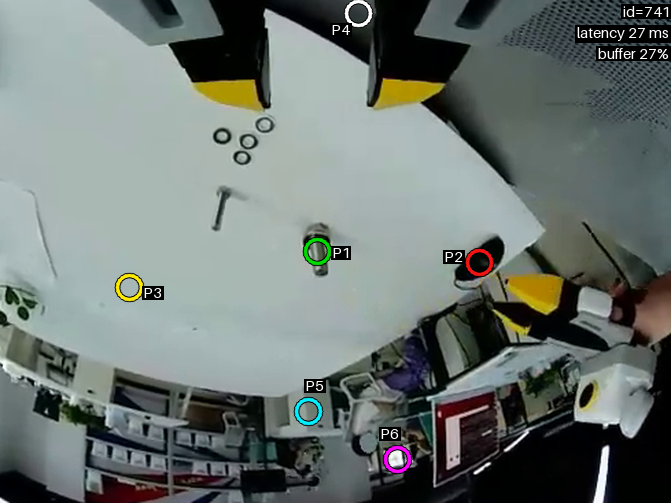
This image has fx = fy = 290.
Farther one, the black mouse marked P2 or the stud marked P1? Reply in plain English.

Looks like the black mouse.

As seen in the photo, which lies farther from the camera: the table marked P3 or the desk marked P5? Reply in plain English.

The farther one is the desk.

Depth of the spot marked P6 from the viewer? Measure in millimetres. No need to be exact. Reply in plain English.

About 4624 mm.

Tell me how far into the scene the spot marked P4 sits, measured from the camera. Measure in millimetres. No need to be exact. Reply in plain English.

Depth: 188 mm.

